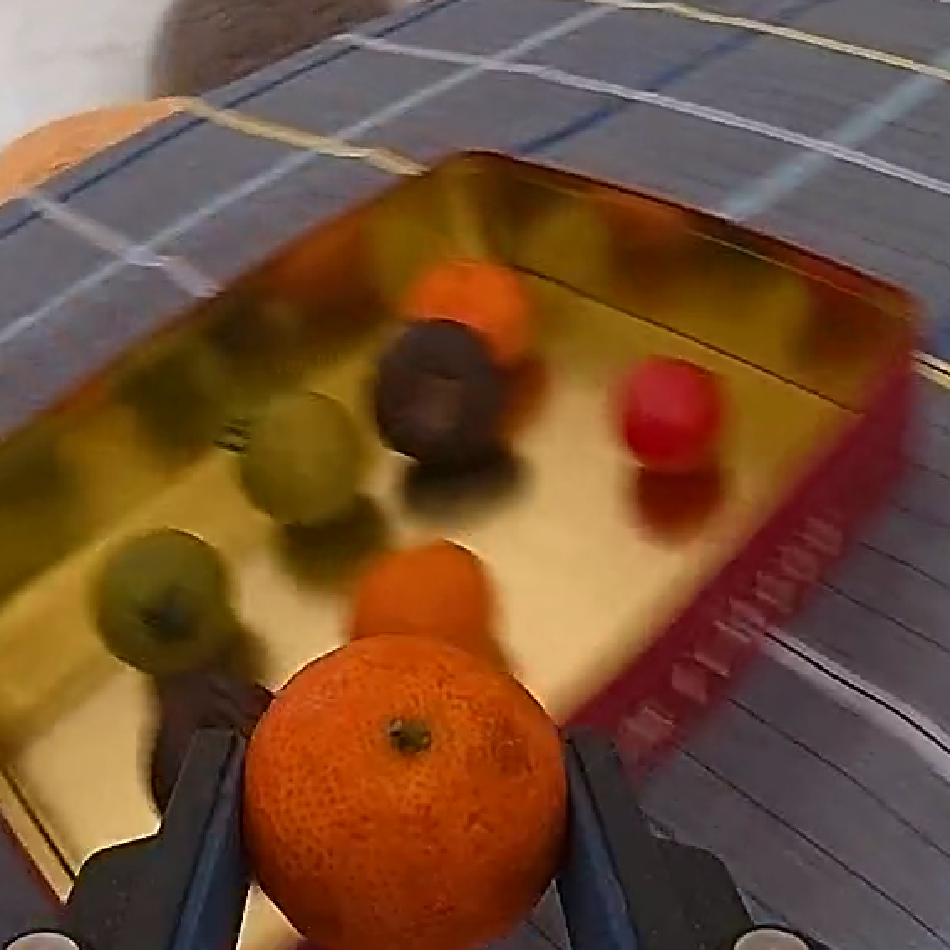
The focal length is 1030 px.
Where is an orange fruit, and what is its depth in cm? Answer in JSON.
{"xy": [407, 791], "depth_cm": 9.8}
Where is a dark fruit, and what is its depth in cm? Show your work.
Location: (436, 382)
Opposite edges: (440, 320), (440, 469)
Size in pixels = 469 - 320 = 149 px
True size ≈ 4.1 cm
Distance from the camera = focal length · true size / size in pixels = 1030 · 4.1 / 149 = 28.3 cm
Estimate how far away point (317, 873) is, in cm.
9.9
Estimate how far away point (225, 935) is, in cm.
9.2
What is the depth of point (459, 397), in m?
0.280
